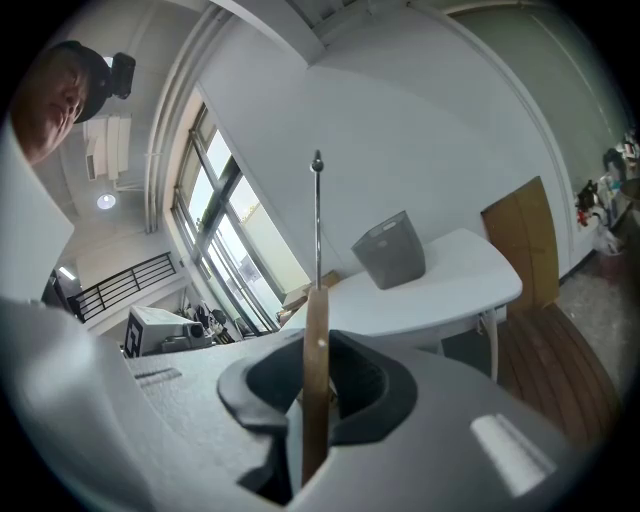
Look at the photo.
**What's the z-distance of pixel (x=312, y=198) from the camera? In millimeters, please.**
About 1177 mm

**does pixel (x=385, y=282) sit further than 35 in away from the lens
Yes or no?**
No

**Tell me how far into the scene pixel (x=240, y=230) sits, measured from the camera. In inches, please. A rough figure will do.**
About 84 in

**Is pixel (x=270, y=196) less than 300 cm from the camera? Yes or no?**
Yes

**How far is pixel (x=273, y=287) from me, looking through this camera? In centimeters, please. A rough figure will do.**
About 218 cm

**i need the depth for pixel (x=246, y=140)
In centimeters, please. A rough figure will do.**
About 125 cm

